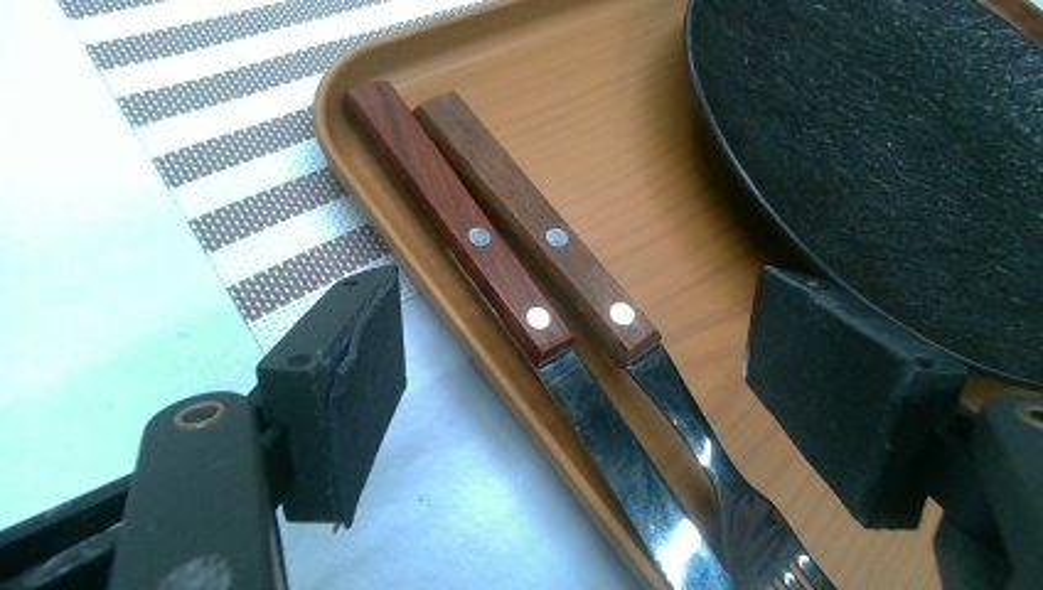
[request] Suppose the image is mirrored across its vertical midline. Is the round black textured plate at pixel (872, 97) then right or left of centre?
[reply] left
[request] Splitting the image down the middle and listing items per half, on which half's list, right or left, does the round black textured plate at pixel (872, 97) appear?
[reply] right
